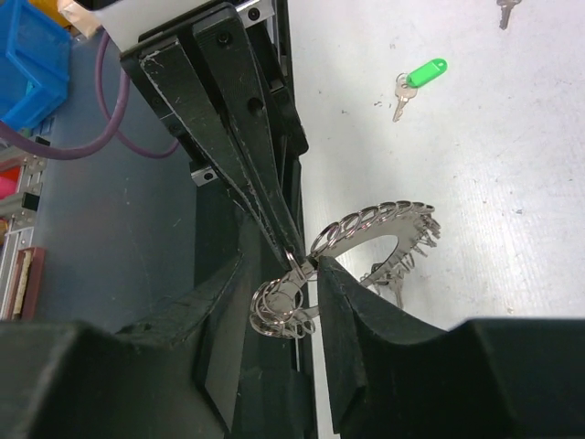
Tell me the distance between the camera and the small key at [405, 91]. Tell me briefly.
0.427 meters or so.
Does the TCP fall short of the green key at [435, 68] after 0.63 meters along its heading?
no
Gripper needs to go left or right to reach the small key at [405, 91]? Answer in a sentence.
The answer is right.
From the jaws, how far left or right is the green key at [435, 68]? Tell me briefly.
From here, 0.172 meters right.
